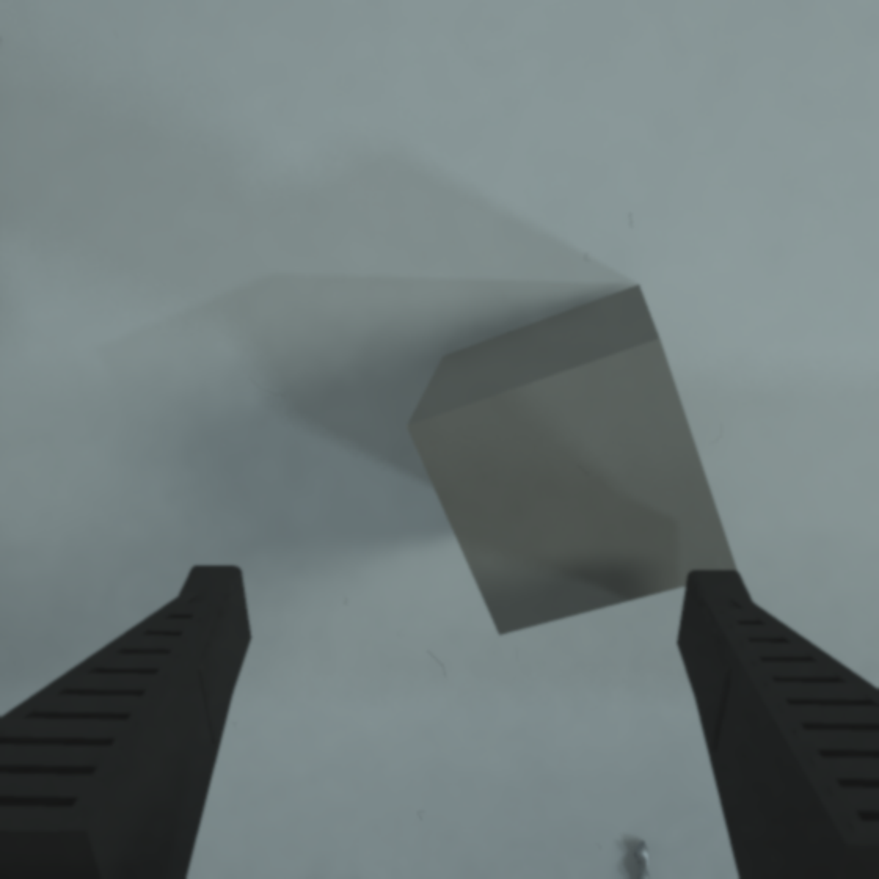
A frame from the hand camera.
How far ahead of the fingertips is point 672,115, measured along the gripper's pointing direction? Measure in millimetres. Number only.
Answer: 64
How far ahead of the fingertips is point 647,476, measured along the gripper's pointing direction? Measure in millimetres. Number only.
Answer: 11
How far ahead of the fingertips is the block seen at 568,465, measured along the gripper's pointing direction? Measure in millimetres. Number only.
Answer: 13
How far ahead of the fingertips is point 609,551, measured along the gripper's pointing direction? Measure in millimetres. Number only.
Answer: 10
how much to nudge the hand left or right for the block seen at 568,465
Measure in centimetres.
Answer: 1.9 to the right
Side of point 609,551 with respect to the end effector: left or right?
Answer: right
